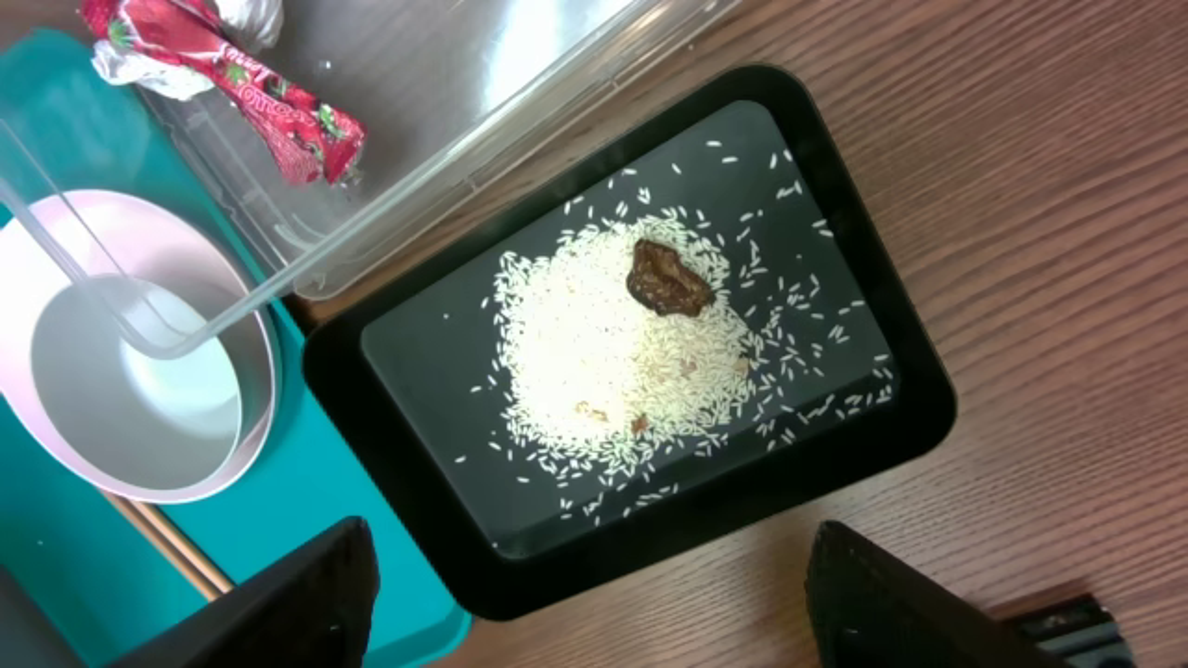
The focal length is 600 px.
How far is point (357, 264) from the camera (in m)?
0.320
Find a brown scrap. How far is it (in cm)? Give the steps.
Location: (671, 275)
Opposite edges: (633, 251), (694, 316)
Apparent size = √((694 - 633)² + (316 - 251)²) = 89 px
Physical size ≈ 4.1 cm
Depth = focal length · physical size / apparent size = 600 · 4.1 / 89 = 27.6 cm
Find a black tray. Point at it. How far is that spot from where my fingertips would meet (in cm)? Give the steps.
Where the fingertips would meet: at (587, 552), depth ≈ 9.5 cm
Black tray: at (873, 401), depth ≈ 30.1 cm
Forward = object depth - fingertip depth = 30.1 - 9.5 = 20.6 cm
Right of the fingertips ≈ 14.3 cm
Down from the fingertips ≈ 0.0 cm
Distance = √(forward² + right² + down²) = √(20.6² + 14.3² + 0.0²) = 25.1 cm
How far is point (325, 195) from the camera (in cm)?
31.7
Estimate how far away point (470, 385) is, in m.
0.335
